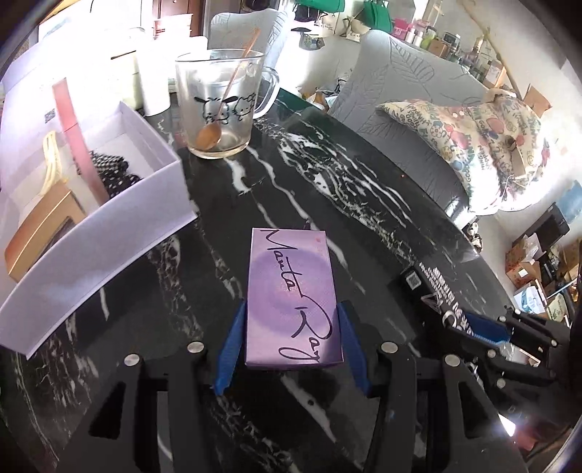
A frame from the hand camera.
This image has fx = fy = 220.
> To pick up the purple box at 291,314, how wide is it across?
4.9 centimeters
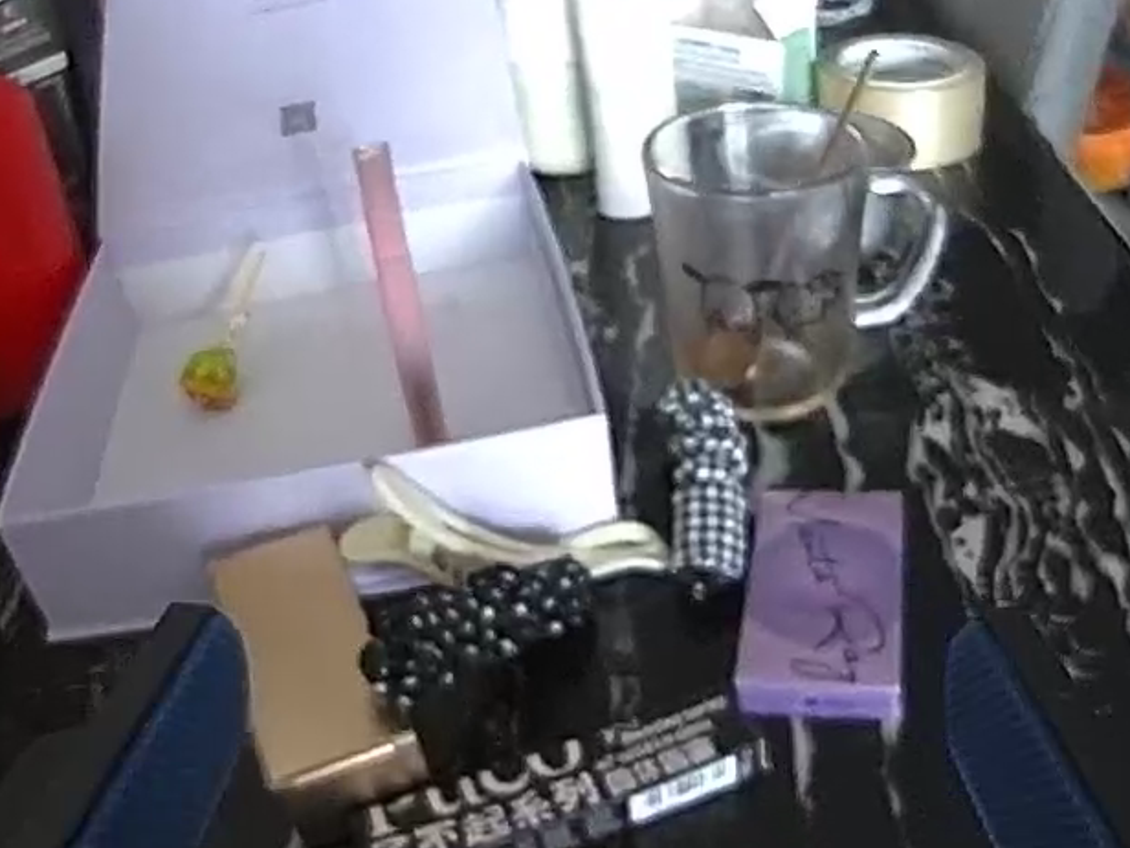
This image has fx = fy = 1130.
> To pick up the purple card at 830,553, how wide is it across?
5.0 centimeters
